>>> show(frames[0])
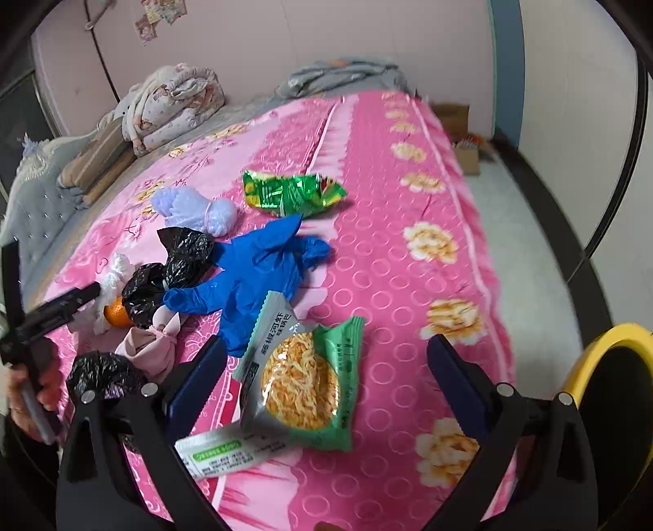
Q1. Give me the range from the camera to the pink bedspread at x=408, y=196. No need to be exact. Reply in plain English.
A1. In this image, the depth of the pink bedspread at x=408, y=196 is roughly 25 cm.

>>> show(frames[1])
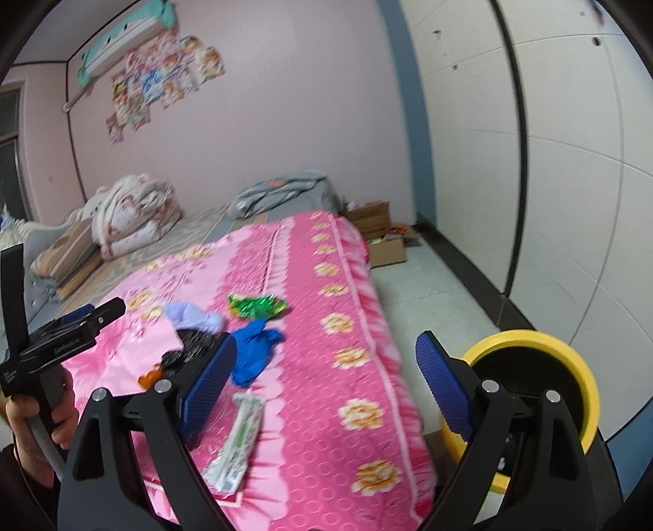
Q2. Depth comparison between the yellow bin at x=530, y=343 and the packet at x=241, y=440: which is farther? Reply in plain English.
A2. Between the yellow bin at x=530, y=343 and the packet at x=241, y=440, the object deeper in the scene is the yellow bin.

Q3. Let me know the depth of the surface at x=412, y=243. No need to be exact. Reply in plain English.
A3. From the viewpoint of this photo, the surface at x=412, y=243 is 179 cm away.

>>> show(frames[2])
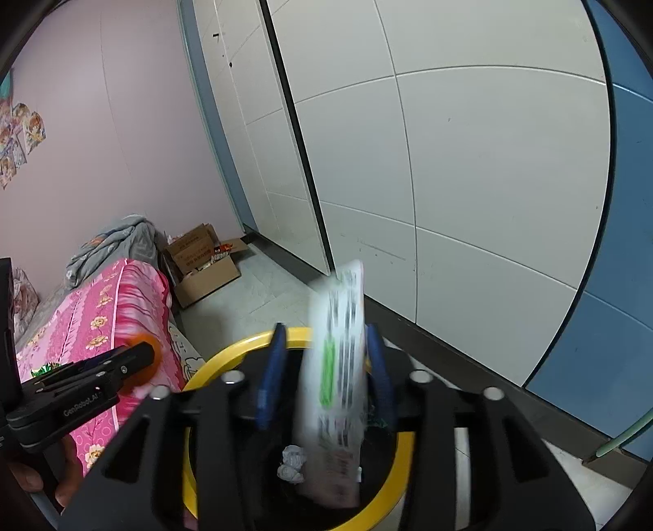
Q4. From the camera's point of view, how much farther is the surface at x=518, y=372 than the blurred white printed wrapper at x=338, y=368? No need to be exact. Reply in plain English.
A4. Compared with the blurred white printed wrapper at x=338, y=368, the surface at x=518, y=372 is farther from the lens by 32 cm.

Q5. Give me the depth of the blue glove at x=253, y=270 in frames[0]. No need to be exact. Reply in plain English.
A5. The distance from the camera to the blue glove at x=253, y=270 in frames[0] is 18 cm.

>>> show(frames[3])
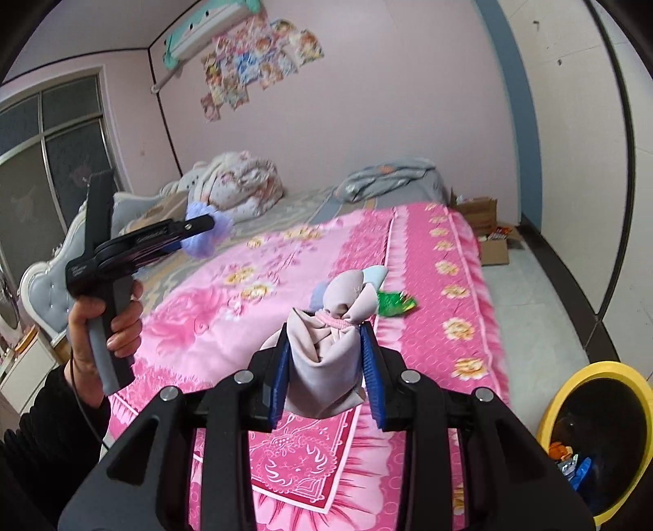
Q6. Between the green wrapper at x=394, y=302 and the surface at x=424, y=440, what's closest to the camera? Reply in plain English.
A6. Of the surface at x=424, y=440 and the green wrapper at x=394, y=302, the one nearer the lens is the surface at x=424, y=440.

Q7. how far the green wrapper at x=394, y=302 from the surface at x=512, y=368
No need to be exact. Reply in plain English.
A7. From the green wrapper at x=394, y=302 to the surface at x=512, y=368 it is 79 cm.

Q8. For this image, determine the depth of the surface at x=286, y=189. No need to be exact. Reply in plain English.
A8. Looking through the camera, the surface at x=286, y=189 is about 201 cm away.

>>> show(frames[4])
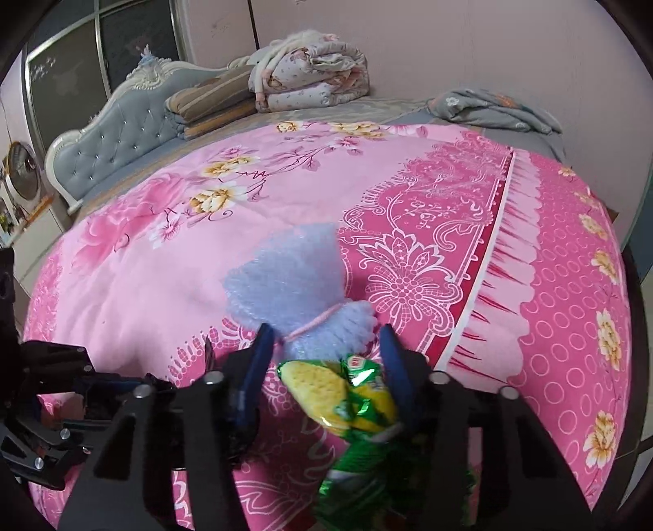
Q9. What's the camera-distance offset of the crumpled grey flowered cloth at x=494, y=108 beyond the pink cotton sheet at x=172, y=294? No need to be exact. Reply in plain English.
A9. Along the optical axis, the crumpled grey flowered cloth at x=494, y=108 lies beyond the pink cotton sheet at x=172, y=294 by 43 cm.

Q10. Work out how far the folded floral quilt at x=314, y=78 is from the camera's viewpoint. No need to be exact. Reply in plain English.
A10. The z-distance from the camera to the folded floral quilt at x=314, y=78 is 104 cm.

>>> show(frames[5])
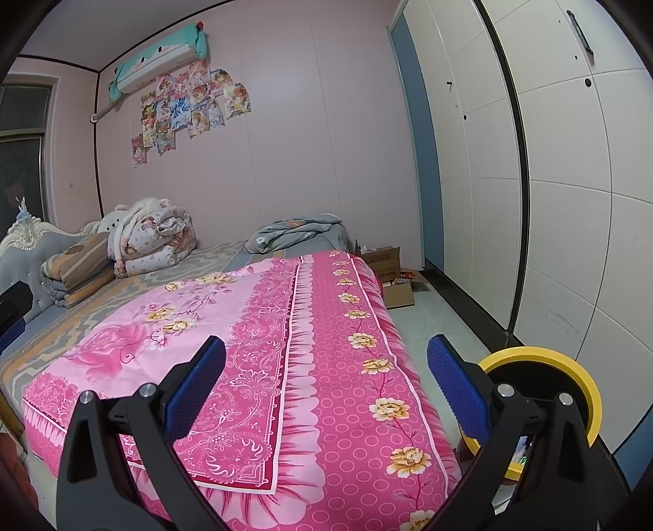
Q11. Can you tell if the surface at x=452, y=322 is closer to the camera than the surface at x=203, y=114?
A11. yes

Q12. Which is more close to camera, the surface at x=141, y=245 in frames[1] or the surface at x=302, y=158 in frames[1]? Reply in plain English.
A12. Checking the surface at x=141, y=245 in frames[1] against the surface at x=302, y=158 in frames[1], the one with less depth is the surface at x=141, y=245 in frames[1].

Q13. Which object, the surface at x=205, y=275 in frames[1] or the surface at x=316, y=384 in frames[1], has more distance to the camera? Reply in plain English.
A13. For the surface at x=205, y=275 in frames[1] versus the surface at x=316, y=384 in frames[1], the deeper object is the surface at x=205, y=275 in frames[1].

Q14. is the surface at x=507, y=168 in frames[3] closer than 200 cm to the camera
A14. yes

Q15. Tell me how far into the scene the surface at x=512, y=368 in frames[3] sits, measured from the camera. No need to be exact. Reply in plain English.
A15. The surface at x=512, y=368 in frames[3] has a depth from the camera of 73 cm.

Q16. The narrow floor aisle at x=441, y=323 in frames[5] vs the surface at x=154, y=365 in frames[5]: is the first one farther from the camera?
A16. yes

